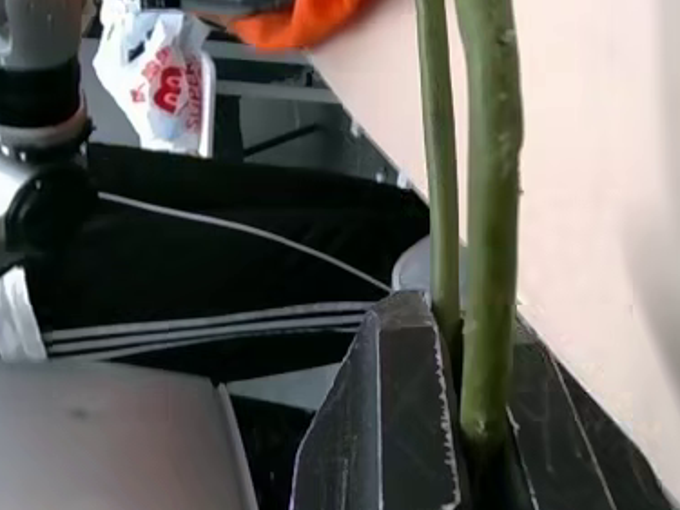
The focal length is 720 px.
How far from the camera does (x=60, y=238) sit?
0.434 m

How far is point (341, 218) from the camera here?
2.983 feet

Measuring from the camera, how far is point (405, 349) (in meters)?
0.073

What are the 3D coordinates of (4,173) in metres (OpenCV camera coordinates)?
(-0.182, -0.045, 0.405)

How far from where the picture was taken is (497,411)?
0.065 meters

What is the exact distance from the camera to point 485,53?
6.0 cm

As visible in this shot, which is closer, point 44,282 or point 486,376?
point 486,376

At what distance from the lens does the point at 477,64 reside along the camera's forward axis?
0.199ft

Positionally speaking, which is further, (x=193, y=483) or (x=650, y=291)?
(x=193, y=483)

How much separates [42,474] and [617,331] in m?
0.229

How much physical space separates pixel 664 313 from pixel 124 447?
9.24 inches

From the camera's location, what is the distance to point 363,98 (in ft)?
0.767

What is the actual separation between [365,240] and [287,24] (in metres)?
0.639

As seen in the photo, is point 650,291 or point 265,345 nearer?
point 650,291

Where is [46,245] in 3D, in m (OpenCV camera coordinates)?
(-0.169, -0.005, 0.427)

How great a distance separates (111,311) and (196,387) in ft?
1.671

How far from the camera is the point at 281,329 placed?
863 millimetres

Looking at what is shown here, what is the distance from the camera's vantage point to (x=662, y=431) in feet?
0.377

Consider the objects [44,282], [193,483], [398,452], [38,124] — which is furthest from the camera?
[44,282]

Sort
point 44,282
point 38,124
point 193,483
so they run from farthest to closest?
1. point 44,282
2. point 38,124
3. point 193,483

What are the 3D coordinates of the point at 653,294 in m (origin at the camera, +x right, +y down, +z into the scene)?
(0.053, 0.007, 0.117)

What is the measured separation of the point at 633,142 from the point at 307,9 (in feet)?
0.510
